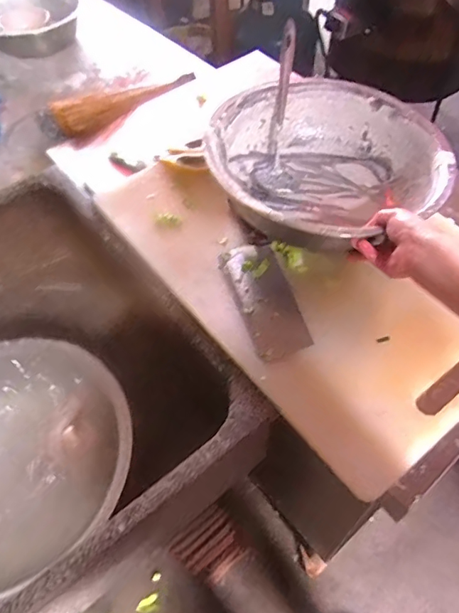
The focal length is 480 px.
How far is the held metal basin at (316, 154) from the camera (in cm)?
71.4
